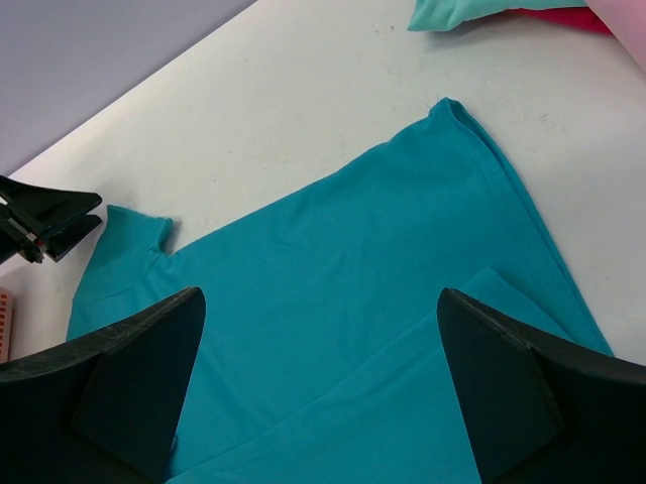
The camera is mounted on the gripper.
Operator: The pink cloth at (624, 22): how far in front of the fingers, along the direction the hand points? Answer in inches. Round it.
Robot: 8
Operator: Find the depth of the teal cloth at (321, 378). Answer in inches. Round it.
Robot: 13
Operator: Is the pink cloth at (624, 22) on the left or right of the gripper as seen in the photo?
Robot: right
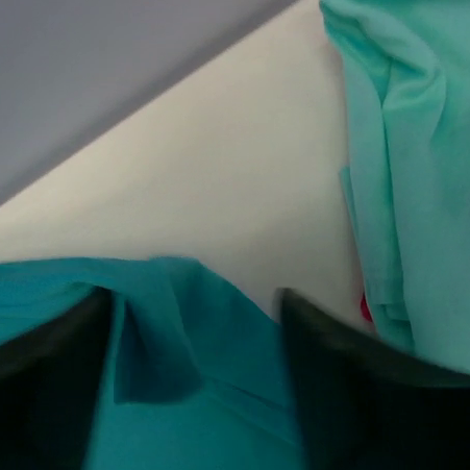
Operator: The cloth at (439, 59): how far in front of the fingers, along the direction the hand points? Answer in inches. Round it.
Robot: 4
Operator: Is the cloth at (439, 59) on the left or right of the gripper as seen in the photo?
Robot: right
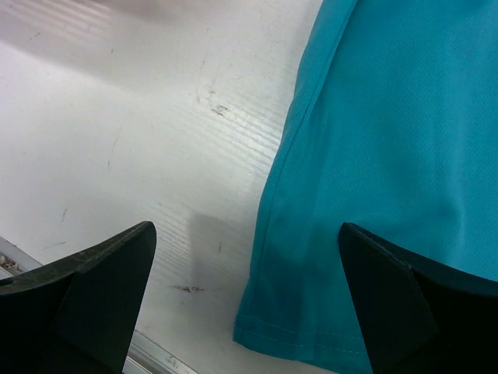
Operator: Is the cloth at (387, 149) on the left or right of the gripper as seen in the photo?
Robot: right
